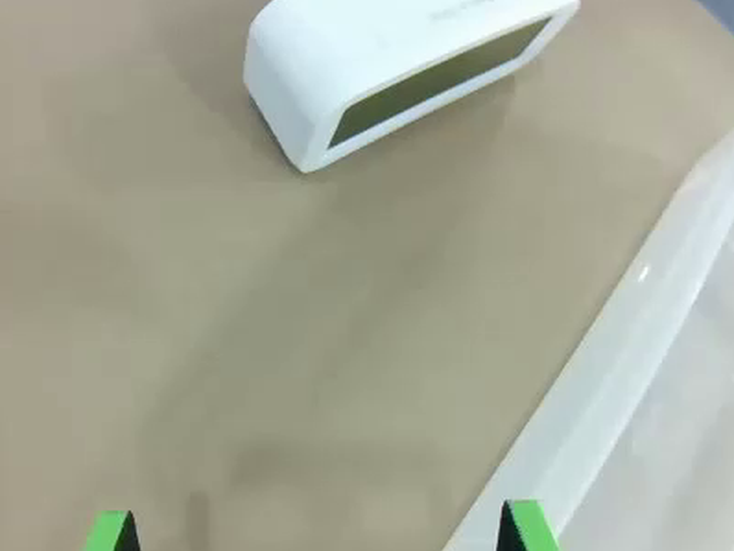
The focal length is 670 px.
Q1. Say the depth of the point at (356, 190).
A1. 29 cm

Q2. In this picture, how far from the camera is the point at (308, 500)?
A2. 26 cm

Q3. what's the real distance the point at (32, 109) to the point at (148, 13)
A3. 7 cm

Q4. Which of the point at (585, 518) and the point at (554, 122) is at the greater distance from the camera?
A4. The point at (554, 122)

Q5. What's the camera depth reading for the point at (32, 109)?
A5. 26 cm

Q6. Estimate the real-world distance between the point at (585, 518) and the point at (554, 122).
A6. 19 cm

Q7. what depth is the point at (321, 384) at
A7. 27 cm

